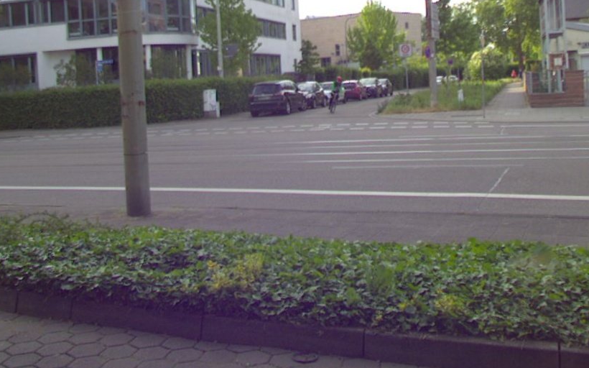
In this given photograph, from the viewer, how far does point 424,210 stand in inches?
382

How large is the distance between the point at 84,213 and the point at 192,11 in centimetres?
3397

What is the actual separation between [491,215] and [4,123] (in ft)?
96.0

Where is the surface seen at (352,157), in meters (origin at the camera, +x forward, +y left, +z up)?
(15.89, -1.26, 0.59)

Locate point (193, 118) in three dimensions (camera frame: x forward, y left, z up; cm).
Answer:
(3344, 475, 301)

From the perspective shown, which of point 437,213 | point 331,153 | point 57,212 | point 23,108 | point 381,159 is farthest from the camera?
point 23,108

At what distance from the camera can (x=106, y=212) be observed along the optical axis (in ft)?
33.7

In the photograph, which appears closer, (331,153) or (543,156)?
(543,156)

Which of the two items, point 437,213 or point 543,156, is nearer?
point 437,213

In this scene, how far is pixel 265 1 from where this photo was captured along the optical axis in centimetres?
6378

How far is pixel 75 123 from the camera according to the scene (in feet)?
106

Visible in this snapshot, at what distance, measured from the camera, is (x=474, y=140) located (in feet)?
59.4

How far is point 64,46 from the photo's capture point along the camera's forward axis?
41136 mm

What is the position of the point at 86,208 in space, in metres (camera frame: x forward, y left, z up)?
(11.01, 3.18, -0.34)

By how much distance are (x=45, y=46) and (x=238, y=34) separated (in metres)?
11.6

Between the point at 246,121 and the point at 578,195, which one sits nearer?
the point at 578,195

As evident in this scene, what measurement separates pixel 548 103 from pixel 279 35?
41.9 m

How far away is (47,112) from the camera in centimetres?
3245

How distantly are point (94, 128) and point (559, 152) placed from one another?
22693 millimetres

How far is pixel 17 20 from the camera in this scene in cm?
4542

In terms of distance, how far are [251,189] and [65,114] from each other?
22.4 meters

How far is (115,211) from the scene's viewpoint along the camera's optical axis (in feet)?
33.7

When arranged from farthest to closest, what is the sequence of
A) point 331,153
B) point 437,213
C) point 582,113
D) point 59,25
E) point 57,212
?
point 59,25 > point 582,113 > point 331,153 > point 57,212 > point 437,213
